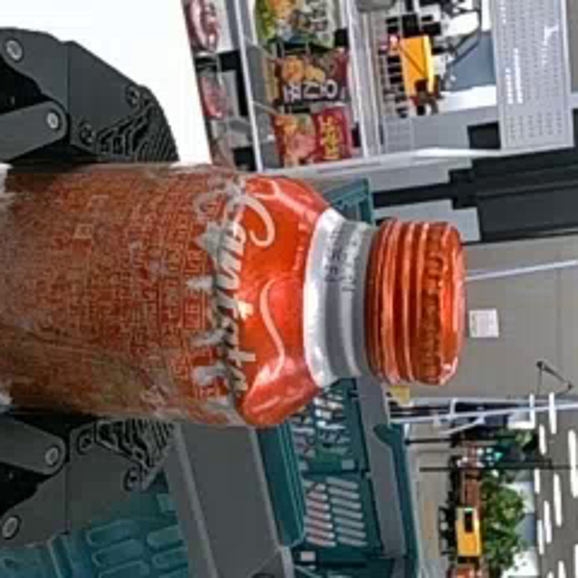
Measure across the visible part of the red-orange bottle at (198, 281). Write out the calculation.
True size ≈ 6.3 cm
Edges: (188, 420), (207, 165)
Apparent size = √((207 - 188)² + (420 - 165)²) = 256 px
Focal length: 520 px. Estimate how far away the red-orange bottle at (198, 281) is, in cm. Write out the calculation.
Depth = focal length · true size / apparent size = 520 · 6.3 / 256 = 12.8 cm
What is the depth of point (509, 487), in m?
7.170
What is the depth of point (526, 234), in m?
1.581
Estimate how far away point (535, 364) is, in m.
2.302
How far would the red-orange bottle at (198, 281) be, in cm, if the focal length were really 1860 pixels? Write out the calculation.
Depth = focal length · true size / apparent size = 1860 · 6.3 / 256 = 45.8 cm
